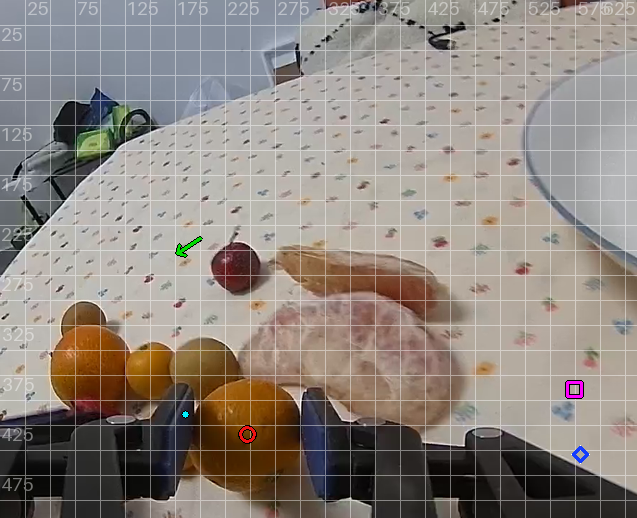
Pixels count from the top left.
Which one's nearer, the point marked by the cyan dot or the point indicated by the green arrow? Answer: point marked by the cyan dot
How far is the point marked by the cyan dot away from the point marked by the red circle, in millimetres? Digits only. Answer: 18
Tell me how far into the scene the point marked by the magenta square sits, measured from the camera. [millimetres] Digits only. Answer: 161
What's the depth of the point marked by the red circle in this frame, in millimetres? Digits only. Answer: 127
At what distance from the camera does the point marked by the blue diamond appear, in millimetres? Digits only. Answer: 142
